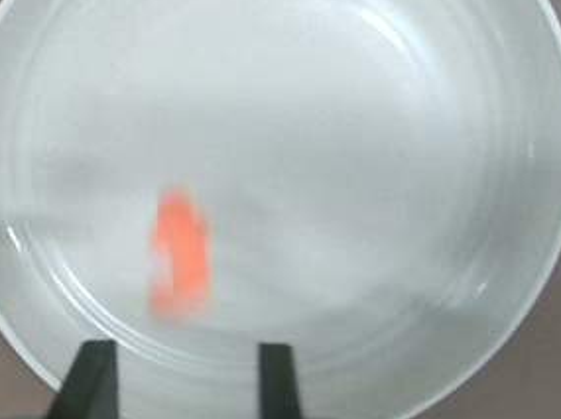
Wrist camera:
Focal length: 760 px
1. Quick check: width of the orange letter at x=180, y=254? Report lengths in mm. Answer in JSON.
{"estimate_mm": 19}
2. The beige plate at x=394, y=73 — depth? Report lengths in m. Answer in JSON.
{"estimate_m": 0.255}
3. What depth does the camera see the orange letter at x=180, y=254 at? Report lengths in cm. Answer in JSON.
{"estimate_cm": 26.0}
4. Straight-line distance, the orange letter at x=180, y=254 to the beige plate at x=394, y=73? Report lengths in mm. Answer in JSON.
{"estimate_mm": 95}
